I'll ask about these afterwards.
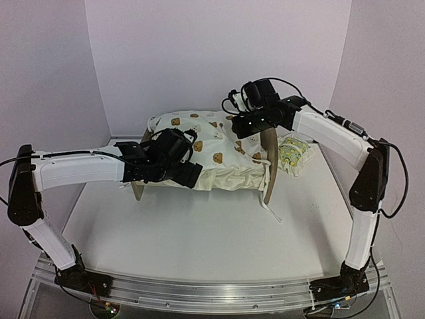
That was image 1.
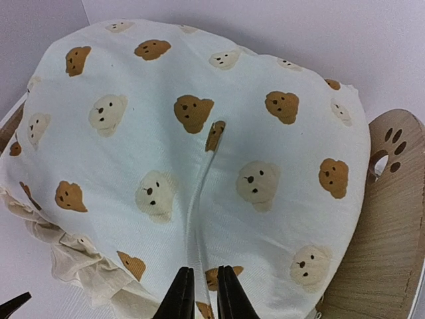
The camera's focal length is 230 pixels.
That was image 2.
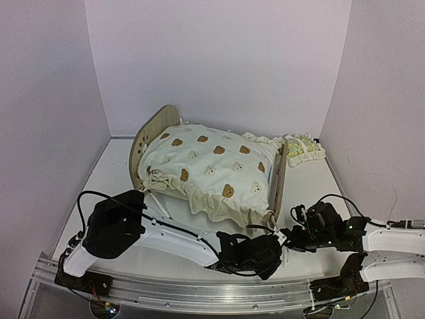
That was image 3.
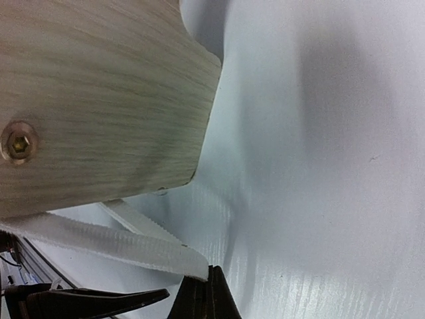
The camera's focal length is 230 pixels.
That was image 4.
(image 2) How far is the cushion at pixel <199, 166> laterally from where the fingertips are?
left by 0.004 metres
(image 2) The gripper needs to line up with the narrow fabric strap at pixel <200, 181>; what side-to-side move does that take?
left by 0.004 metres
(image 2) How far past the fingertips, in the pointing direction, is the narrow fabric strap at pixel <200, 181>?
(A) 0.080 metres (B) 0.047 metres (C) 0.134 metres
A
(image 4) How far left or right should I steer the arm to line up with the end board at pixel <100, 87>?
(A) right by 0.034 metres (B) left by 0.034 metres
B
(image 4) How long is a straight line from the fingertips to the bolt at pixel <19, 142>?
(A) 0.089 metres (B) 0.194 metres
A
